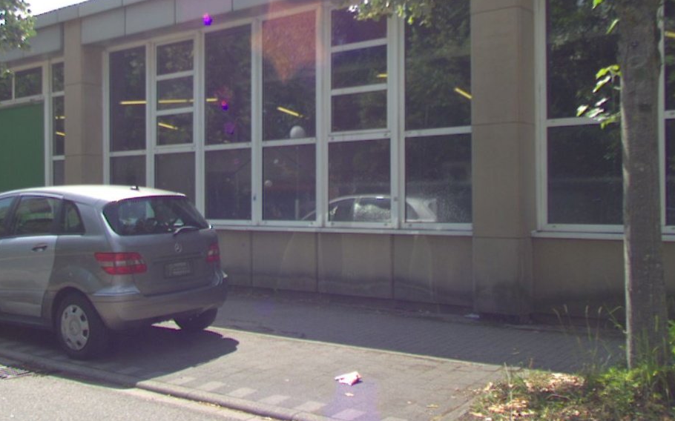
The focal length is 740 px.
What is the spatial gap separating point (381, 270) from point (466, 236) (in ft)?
4.17

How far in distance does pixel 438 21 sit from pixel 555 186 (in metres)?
2.64

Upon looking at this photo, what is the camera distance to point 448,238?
909 cm

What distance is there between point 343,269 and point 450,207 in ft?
5.72

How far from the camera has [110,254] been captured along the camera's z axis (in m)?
6.48

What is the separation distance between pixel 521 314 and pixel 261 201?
418 centimetres

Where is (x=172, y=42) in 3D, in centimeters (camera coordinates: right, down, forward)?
(-273, -270, 1194)

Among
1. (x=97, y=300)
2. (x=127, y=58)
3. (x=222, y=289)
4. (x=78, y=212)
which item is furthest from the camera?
(x=127, y=58)

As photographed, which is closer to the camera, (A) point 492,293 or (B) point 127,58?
(A) point 492,293

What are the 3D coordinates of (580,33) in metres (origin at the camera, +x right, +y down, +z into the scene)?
(3.30, -2.38, 10.71)

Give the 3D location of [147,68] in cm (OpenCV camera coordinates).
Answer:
(-321, -233, 1216)

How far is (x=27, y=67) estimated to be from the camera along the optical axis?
46.2 ft

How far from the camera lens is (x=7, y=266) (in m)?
7.14

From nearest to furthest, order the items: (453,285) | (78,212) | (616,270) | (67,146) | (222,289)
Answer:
(78,212), (222,289), (616,270), (453,285), (67,146)

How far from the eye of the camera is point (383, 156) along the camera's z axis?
979cm

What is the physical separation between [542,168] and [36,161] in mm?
9832

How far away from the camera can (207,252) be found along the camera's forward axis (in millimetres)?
7376

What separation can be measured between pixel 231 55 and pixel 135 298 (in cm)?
1061

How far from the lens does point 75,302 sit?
6.55m

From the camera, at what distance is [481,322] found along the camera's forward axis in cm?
888

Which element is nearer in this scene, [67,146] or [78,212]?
[78,212]

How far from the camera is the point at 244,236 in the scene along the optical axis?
1092 centimetres

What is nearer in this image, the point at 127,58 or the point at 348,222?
the point at 348,222
